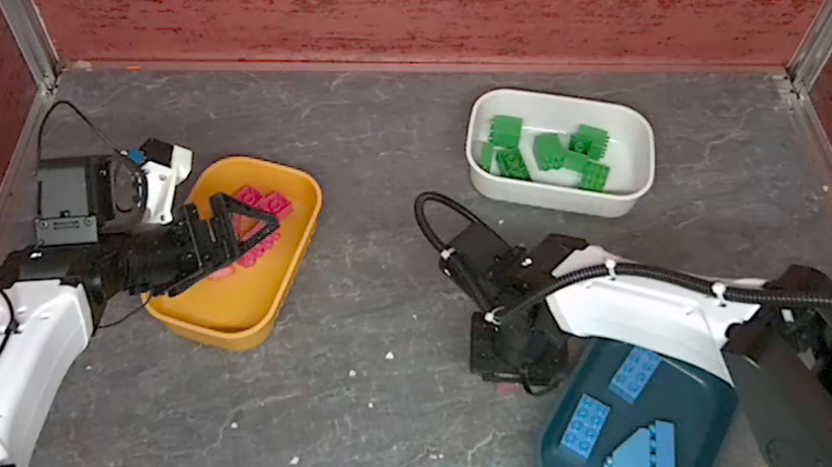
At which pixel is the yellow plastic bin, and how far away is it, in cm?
(257, 296), 100.2 cm
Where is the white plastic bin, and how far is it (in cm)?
(631, 158), 113.2 cm
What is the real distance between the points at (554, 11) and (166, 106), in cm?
60.5
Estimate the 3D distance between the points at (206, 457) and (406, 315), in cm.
28.1
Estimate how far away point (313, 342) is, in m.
0.950
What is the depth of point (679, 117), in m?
1.195
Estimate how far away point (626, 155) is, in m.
1.136
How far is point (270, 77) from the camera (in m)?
1.240
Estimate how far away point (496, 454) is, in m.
0.868
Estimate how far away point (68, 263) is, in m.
0.613
